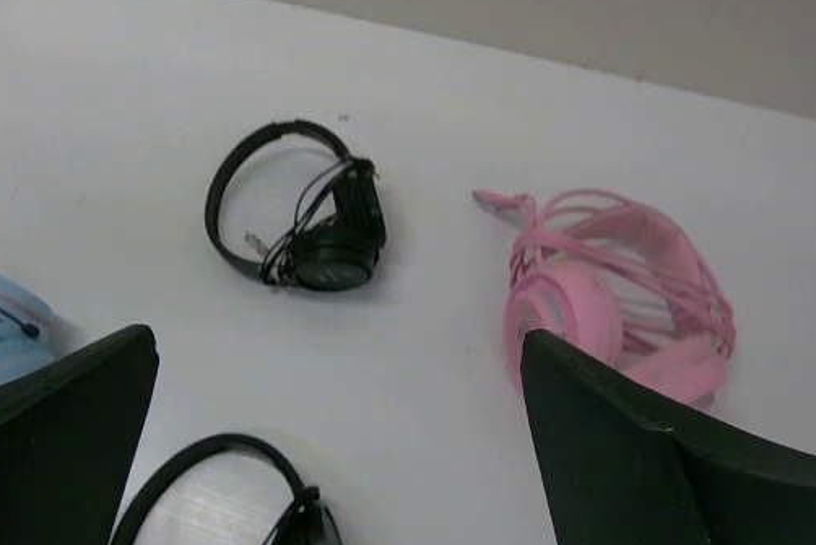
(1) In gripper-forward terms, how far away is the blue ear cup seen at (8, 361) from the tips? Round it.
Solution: Approximately 15 cm.
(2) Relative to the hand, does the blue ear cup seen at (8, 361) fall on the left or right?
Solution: From what I can see, left.
